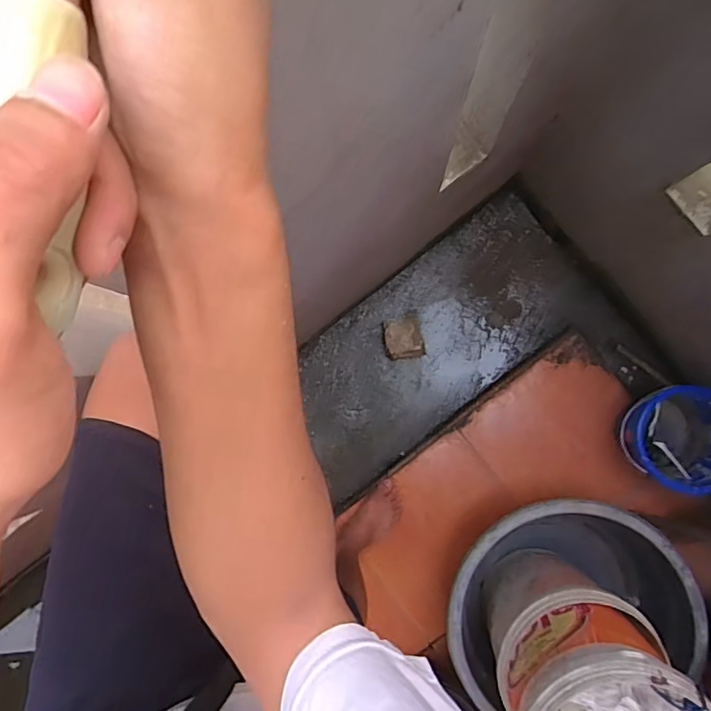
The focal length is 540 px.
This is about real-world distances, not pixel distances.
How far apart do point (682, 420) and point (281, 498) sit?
147.1 cm

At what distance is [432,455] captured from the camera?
147.3 centimetres

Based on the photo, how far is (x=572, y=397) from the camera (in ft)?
4.69

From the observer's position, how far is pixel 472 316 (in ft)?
4.83

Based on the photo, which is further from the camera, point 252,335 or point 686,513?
point 686,513

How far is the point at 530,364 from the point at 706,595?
646mm

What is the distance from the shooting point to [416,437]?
1.47 m

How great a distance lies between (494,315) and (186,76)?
1.41 meters

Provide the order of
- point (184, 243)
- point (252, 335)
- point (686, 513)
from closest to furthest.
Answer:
1. point (184, 243)
2. point (252, 335)
3. point (686, 513)

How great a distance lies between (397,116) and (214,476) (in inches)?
16.45

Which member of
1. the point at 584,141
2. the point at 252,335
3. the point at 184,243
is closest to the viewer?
the point at 184,243

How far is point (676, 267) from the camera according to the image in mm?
1262

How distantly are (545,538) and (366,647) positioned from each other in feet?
4.25

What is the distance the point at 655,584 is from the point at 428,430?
2.093 feet

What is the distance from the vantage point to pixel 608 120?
3.125 feet

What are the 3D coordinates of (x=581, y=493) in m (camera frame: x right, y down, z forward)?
(0.573, 0.349, 1.372)

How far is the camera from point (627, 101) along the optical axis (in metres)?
0.89

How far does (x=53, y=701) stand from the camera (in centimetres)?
48.3

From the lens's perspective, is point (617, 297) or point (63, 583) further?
point (617, 297)

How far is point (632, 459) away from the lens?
1304mm

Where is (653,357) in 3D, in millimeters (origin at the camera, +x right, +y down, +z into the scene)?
(776, 6, 1404)

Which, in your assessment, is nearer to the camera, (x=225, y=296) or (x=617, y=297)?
(x=225, y=296)

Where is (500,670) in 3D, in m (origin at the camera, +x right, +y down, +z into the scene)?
(0.284, 0.616, 1.057)
